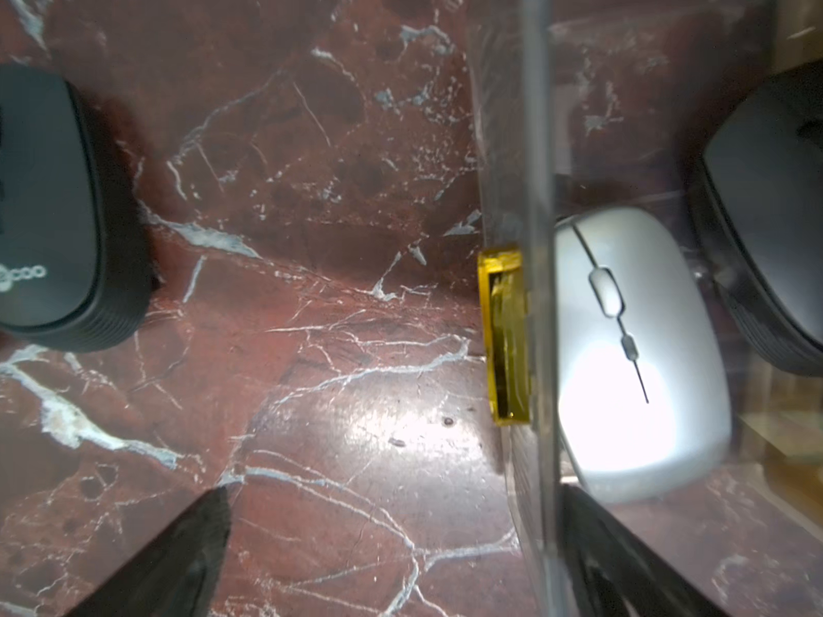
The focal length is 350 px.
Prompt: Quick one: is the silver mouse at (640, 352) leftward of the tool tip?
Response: No

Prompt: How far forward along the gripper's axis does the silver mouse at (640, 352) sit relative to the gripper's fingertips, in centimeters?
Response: Approx. 3.0 cm.

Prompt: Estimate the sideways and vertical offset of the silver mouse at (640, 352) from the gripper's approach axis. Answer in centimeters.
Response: Right: 7.9 cm, up: 2.6 cm.

